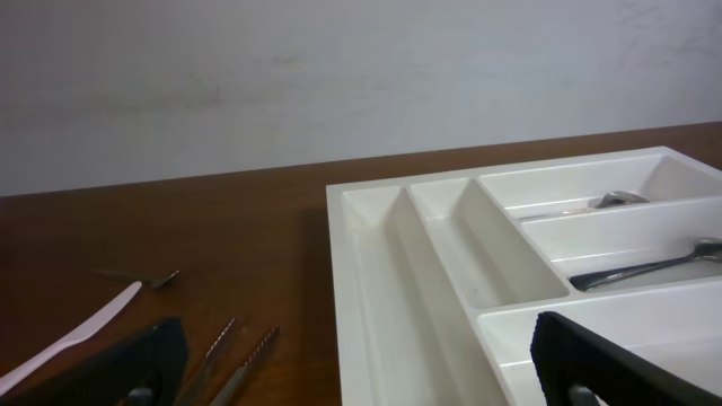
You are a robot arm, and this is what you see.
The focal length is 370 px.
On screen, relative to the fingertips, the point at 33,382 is lower.
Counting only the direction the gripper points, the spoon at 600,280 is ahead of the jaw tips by 20 cm.
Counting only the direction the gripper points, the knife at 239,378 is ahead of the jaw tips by 12 cm.
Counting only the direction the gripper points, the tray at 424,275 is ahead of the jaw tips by 21 cm.
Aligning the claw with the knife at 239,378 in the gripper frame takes 9 cm to the left and 17 cm down.
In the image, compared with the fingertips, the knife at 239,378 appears lower.
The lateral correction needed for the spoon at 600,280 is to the right.
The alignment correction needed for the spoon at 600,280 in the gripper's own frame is 22 cm to the right and 14 cm down.
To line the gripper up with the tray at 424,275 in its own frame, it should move 6 cm to the right and 14 cm down.
